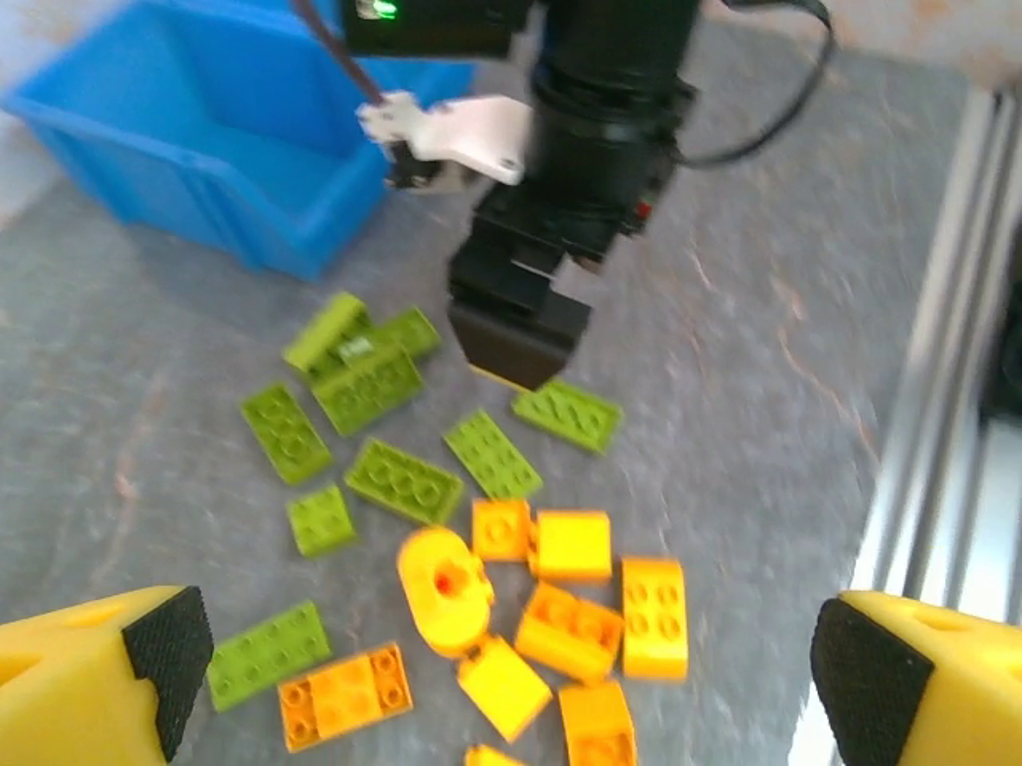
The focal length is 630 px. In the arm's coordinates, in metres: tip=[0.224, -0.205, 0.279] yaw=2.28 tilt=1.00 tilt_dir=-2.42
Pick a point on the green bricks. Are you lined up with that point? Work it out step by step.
Green bricks: pixel (376, 383)
Going straight down, the gripper lands at: (530, 725)
Gap right in the image ≈ -0.095 m
Gap up in the image ≈ 0.193 m
Image right, in the arm's axes = (cos(yaw), sin(yaw)) = (cos(2.28), sin(2.28)) = (-0.651, 0.759)
Image up, in the arm's axes = (-sin(yaw), cos(yaw)) = (-0.759, -0.651)
Move = gap right · image right + gap up · image up = -0.095 · (-0.651, 0.759) + 0.193 · (-0.759, -0.651) = (-0.085, -0.198) m
Target = tip + move = (0.224, -0.205) + (-0.085, -0.198) = (0.139, -0.403) m
Distance to move = √((-0.085)² + (-0.198)²) = 0.215 m
Lined up (within 0.02 m)? 0.215 ≥ 0.02, so no
